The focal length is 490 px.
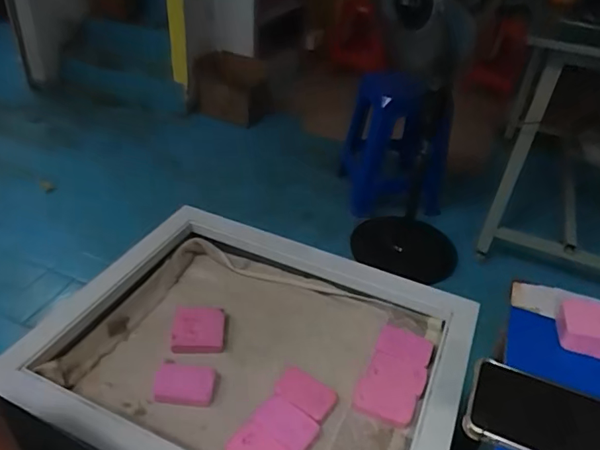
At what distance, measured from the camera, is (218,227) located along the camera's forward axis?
0.819 meters

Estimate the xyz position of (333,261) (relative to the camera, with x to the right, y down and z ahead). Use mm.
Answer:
(52, 58, 761)

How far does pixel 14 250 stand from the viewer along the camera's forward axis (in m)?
1.627

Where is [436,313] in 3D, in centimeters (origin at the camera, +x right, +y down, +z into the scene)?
(19.6, 12.6, 69.5)

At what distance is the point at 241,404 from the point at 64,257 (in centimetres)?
131.4

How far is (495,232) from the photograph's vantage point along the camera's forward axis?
1.652 metres

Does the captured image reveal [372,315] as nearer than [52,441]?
No

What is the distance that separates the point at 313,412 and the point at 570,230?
1.390 metres

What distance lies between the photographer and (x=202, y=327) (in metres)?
0.669

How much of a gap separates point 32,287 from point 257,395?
4.029 ft

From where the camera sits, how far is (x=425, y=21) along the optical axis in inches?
43.92

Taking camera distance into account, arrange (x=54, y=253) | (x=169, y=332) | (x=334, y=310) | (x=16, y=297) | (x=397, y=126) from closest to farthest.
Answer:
(x=169, y=332) → (x=334, y=310) → (x=16, y=297) → (x=54, y=253) → (x=397, y=126)

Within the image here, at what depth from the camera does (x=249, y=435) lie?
21.61 inches

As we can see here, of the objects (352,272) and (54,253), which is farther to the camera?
(54,253)

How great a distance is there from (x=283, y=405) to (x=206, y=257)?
0.312 meters

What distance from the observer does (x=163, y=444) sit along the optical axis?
19.79 inches

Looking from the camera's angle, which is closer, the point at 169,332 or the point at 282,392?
the point at 282,392

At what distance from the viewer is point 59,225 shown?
181.4 centimetres

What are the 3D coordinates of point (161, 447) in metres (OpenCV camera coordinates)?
(-0.142, 0.229, 0.499)

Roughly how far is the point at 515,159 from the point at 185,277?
1092mm

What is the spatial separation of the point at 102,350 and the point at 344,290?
352 millimetres

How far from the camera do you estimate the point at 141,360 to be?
0.634 metres

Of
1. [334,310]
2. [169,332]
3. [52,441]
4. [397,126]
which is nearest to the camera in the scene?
[52,441]
